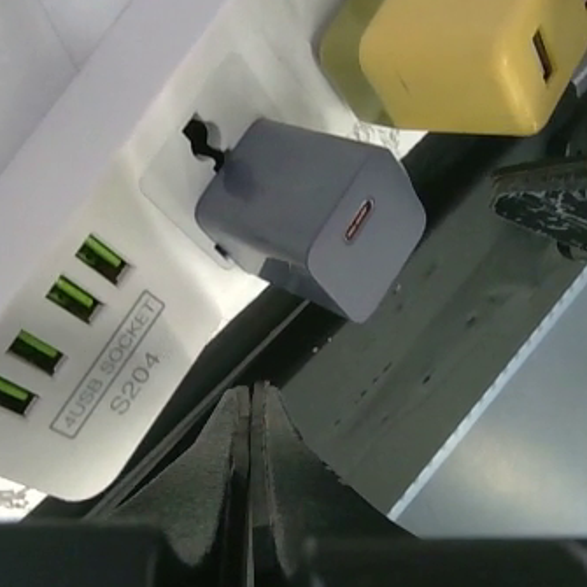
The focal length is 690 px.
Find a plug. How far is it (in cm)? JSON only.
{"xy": [314, 211], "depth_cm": 12.5}
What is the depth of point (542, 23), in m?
0.12
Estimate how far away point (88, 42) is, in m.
0.15
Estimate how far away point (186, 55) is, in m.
0.13
